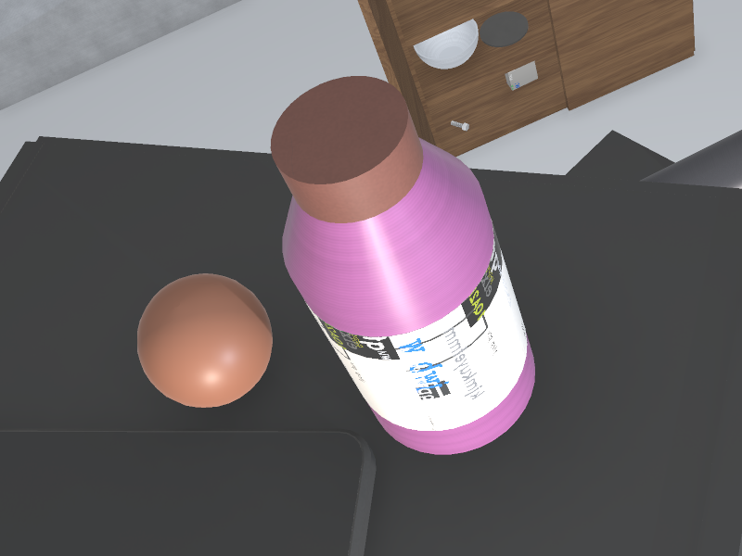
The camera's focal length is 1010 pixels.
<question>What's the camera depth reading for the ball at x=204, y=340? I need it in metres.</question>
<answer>0.282 m</answer>
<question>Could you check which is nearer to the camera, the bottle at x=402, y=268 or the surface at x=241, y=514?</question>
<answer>the bottle at x=402, y=268</answer>
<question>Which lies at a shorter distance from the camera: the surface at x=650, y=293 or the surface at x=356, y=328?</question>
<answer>the surface at x=356, y=328</answer>
